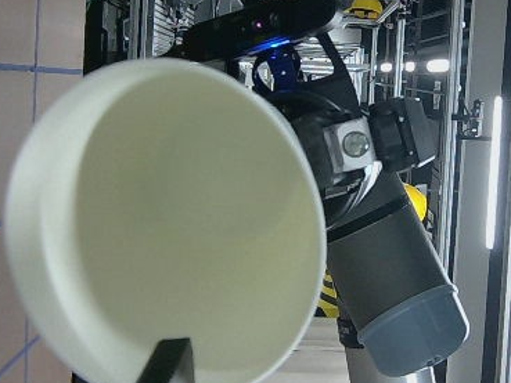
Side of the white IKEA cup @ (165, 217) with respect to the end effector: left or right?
Left

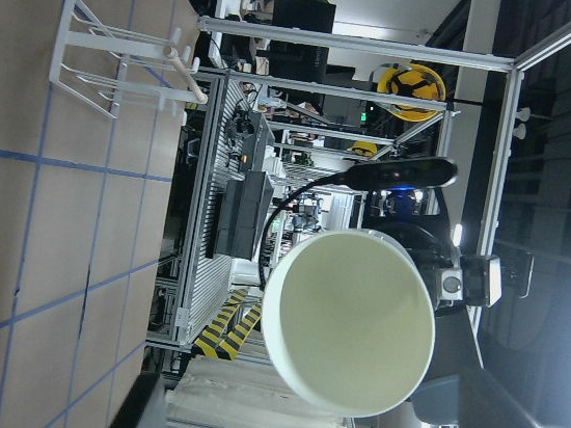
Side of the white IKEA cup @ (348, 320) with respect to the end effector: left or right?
Right

